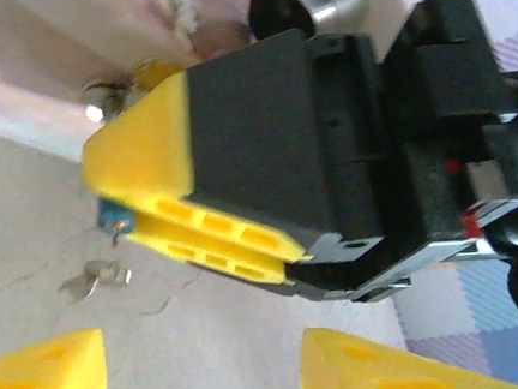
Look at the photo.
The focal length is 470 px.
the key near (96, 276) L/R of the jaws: left
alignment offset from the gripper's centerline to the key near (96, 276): 0.045 m left, then 0.056 m down
